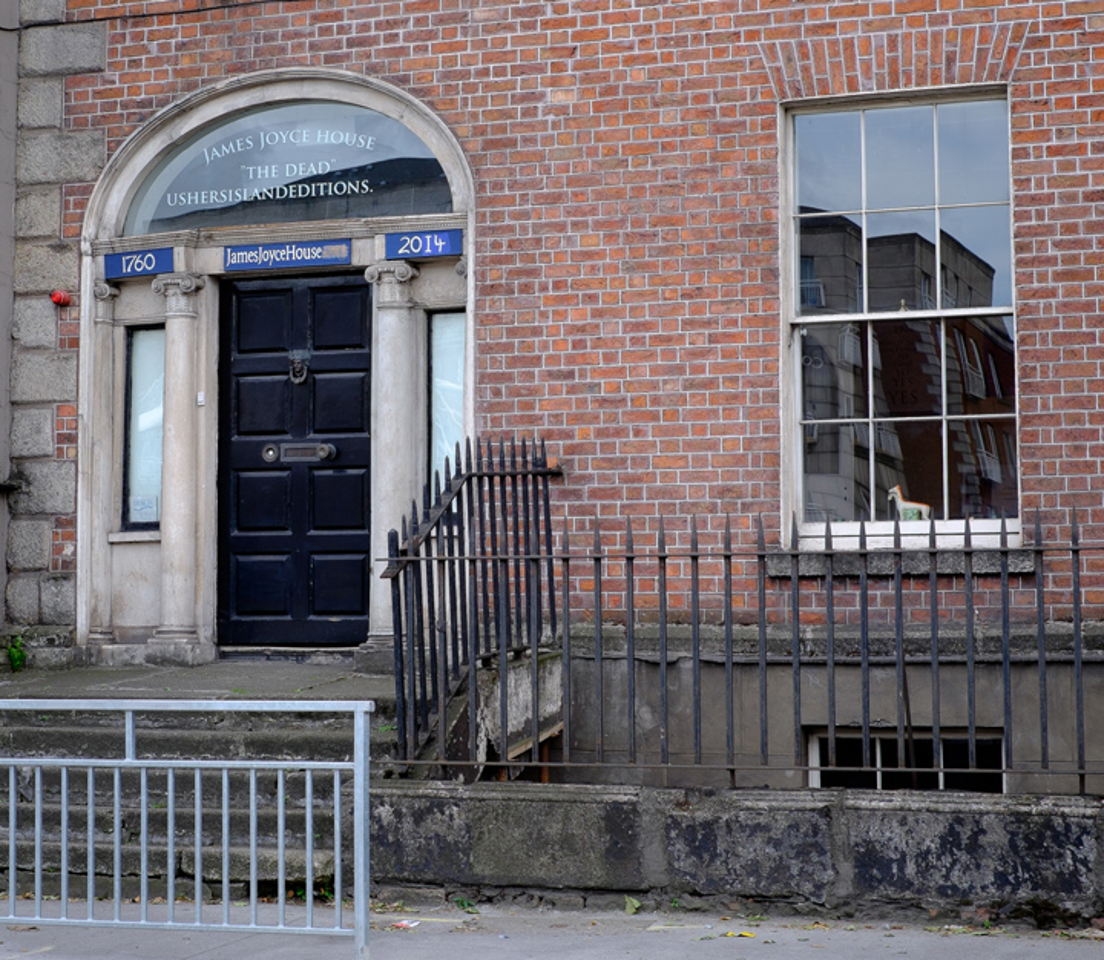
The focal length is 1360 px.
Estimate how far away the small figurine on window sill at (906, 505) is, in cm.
759.0
